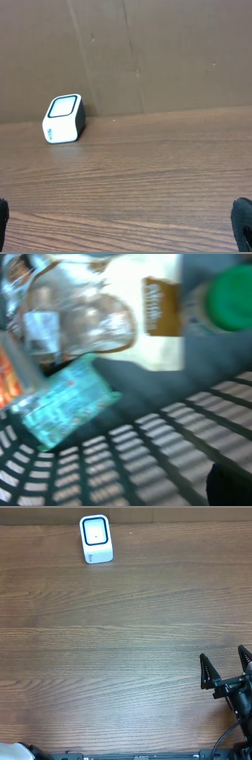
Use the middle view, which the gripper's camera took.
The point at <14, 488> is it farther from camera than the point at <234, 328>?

no

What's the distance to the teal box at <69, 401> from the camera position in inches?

12.3 inches

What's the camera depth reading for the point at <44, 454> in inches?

12.1 inches

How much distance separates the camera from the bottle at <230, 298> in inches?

11.0 inches

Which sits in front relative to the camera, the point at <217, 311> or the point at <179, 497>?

the point at <179, 497>

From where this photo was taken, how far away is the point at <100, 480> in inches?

8.9 inches

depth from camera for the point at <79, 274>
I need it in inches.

11.9 inches

